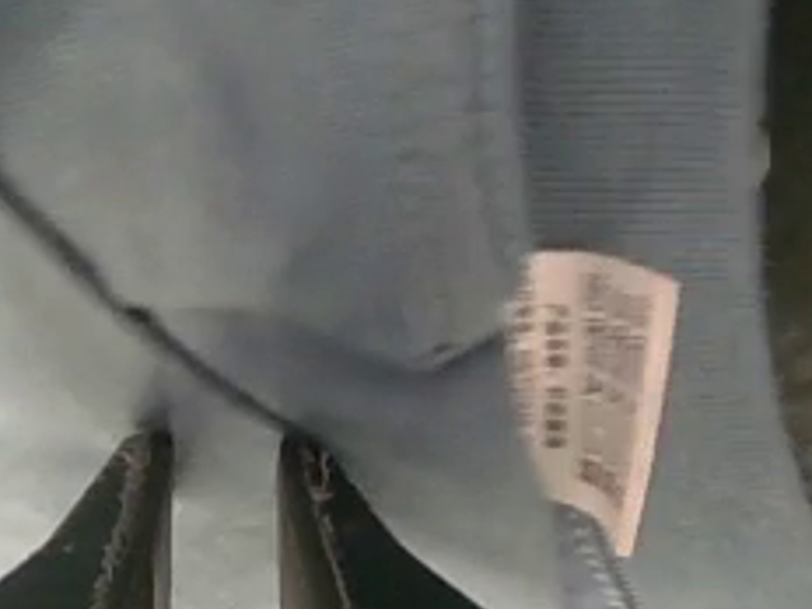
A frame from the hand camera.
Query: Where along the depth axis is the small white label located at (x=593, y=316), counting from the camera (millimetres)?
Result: ~138 millimetres
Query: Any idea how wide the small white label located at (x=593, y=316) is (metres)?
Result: ~0.015 metres
